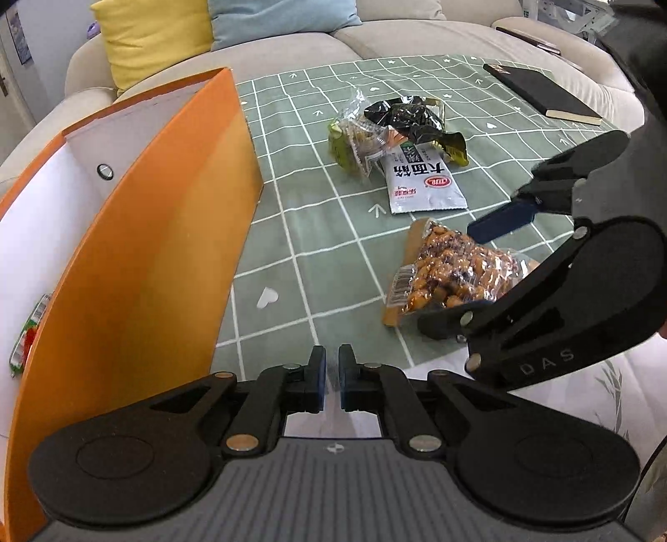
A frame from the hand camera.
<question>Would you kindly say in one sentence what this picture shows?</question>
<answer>The picture shows two black grippers at a cloth-covered table with snack packets, a notebook and an orange box, in front of a light-coloured sofa.</answer>
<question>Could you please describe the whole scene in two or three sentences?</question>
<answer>A black gripper with two jaws is in the foreground, facing a table covered with a green and white grid-patterned cloth. On the cloth are several snack packets and a dark notebook, with an orange box with a white interior on the left and another black gripper reaching in from the right. Behind the table is a cream sofa with yellow and blue cushions.</answer>
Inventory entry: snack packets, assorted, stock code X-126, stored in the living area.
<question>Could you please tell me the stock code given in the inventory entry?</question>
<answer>X-126</answer>
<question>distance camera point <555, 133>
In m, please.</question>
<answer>0.298m.</answer>
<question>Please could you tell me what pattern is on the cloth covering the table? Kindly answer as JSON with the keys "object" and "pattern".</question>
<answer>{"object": "tablecloth", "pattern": "white grid lines with small hearts and arrows"}</answer>
